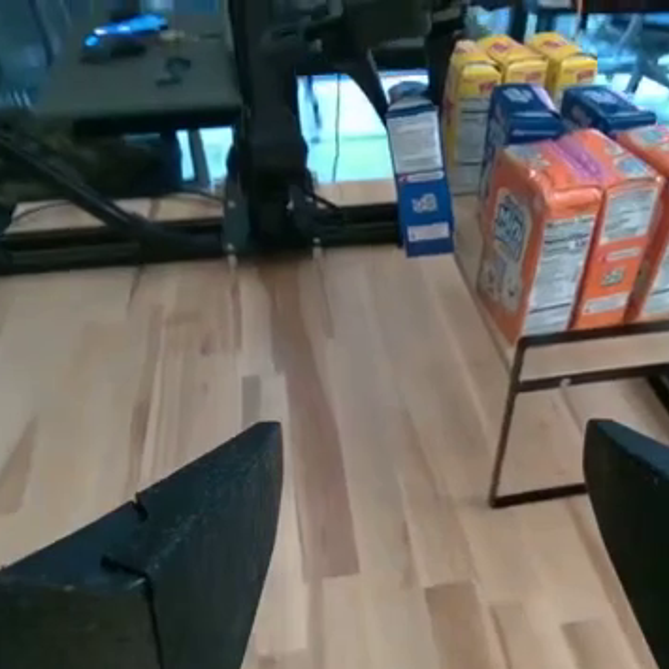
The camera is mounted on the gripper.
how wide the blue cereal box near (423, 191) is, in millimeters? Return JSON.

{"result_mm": 37}

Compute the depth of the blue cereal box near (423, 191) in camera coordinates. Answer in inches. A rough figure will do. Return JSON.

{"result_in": 19}

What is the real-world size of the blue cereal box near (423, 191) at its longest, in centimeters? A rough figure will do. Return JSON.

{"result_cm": 13}

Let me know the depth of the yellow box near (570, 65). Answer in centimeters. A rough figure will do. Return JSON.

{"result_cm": 54}

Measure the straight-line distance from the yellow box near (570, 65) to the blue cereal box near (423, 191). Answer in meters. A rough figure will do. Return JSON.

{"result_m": 0.20}

